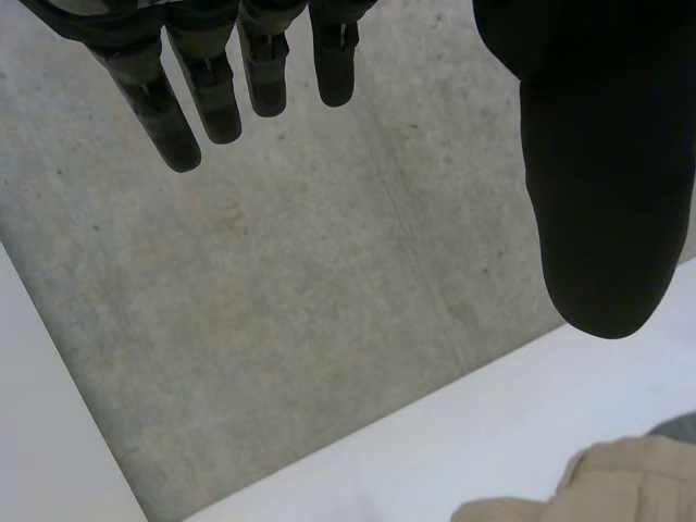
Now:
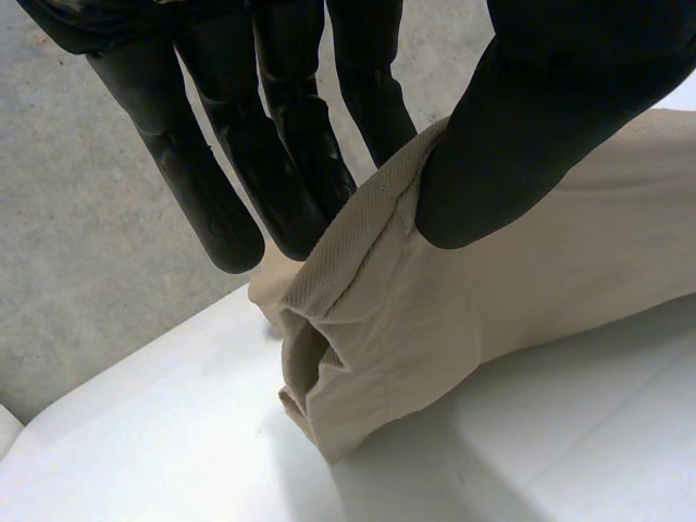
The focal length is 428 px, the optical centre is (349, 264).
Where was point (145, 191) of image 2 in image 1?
[290, 338]
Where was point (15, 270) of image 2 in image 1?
[178, 396]
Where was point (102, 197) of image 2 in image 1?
[256, 340]
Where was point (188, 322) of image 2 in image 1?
[310, 460]
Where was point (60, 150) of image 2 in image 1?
[231, 300]
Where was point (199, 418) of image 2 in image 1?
out of view
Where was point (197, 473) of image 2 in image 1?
out of view
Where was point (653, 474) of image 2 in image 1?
out of view
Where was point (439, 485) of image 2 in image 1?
out of view
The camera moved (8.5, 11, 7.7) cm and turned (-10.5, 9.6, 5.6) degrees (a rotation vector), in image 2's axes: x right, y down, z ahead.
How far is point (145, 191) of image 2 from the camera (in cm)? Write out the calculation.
Same point in image 1: (290, 338)
Lens distortion: small
With the camera's turn undone = (290, 338) rotated by (10.5, -9.6, -5.6) degrees = (220, 269)
Shift in y = 269 - 191 = 78 px
Pixels from centre = 269 - 264 = 5 px
Depth = (focal length · move down - pixels from centre · move ahead) / shift = (428 · 11 - 5 · 7.7) / 78 = (4708 - 38.5) / 78 = 4669.5 / 78 = 59.9 cm
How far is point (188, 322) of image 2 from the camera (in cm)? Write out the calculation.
Same point in image 1: (310, 460)
Lens distortion: small
With the camera's turn undone = (310, 460) rotated by (10.5, -9.6, -5.6) degrees = (256, 381)
Shift in x = 256 - 188 = 68 px
Pixels from centre = 256 - 349 = -93 px
Depth = (focal length · move right - pixels from centre · move ahead) / shift = (428 · 8.5 - (-93) · 7.7) / 68 = (3638 - (-716.1)) / 68 = 4354.1 / 68 = 64.0 cm
